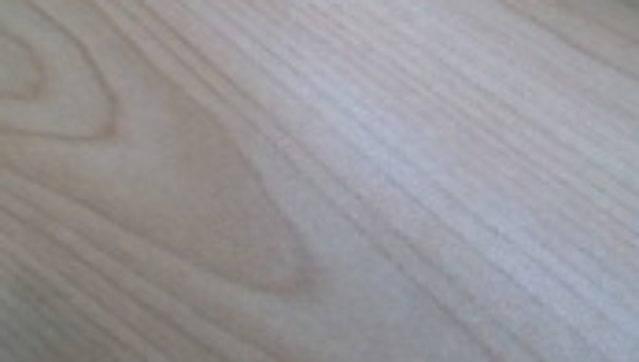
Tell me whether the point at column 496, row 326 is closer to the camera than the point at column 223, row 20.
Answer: Yes
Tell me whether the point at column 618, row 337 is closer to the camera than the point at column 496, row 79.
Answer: Yes
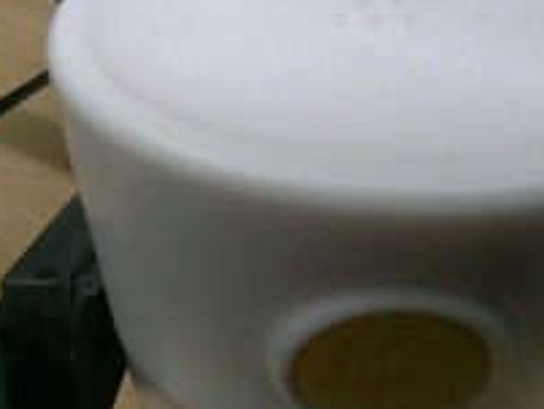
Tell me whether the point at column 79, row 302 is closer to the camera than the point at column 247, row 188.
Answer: No
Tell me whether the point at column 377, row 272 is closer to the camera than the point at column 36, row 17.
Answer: Yes
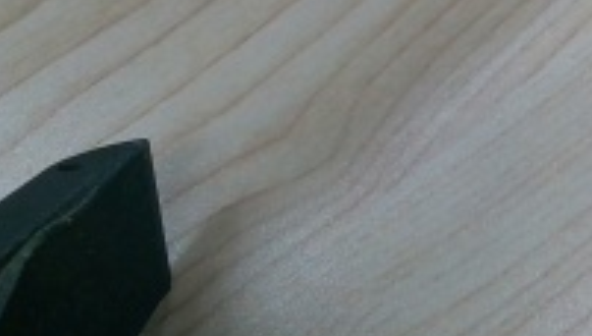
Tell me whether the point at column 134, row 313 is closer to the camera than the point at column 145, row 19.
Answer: Yes
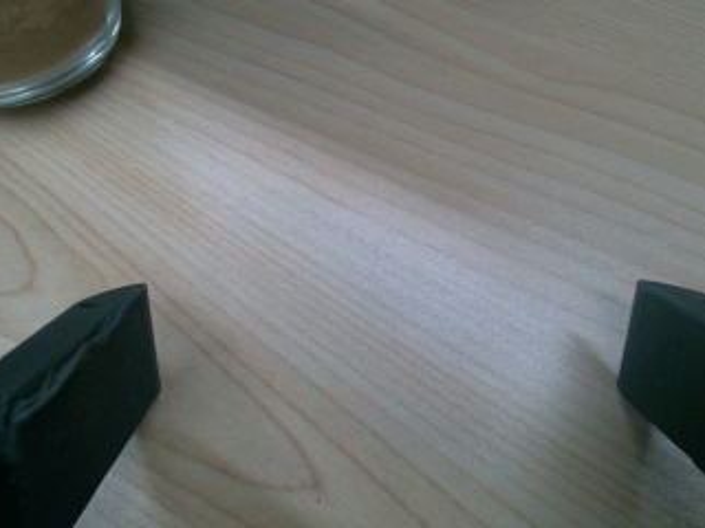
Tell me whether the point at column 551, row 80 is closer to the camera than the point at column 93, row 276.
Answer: No
